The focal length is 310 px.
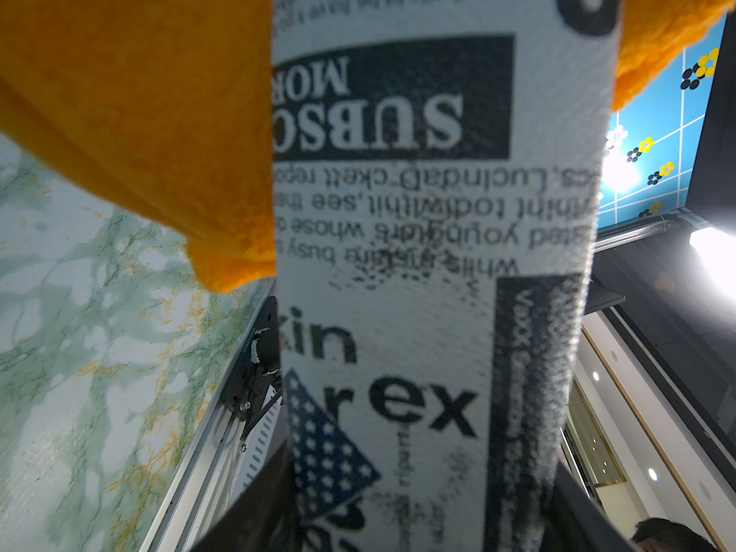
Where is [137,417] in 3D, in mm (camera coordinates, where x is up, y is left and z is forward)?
(-140, 240, 370)

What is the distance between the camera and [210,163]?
0.073 m

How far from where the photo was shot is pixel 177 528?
0.377 metres

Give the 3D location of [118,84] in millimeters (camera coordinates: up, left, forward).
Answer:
(36, 50, 68)

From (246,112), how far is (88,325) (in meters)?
0.383

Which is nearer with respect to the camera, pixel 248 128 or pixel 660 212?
pixel 248 128

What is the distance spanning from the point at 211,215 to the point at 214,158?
12 mm

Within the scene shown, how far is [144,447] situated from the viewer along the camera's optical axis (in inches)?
14.50

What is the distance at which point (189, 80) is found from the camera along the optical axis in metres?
0.067

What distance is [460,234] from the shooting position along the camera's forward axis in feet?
0.161

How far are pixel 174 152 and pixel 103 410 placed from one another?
1.227ft

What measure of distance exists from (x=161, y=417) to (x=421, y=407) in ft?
1.418

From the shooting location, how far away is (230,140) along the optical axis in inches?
2.83

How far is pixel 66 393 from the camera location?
32.1 cm

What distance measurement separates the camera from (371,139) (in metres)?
0.050

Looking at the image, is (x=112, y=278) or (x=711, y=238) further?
(x=711, y=238)

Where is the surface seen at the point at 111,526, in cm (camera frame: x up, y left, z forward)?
(-21.2, 23.0, 32.6)

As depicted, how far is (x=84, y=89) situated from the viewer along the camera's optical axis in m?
0.068

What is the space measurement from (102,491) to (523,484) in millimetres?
407

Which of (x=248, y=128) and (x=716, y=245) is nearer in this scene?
(x=248, y=128)

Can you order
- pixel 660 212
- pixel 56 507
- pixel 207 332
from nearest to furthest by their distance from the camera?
pixel 56 507
pixel 207 332
pixel 660 212

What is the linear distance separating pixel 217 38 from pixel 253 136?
0.017 m

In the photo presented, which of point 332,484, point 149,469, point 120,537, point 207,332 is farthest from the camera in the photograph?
point 207,332
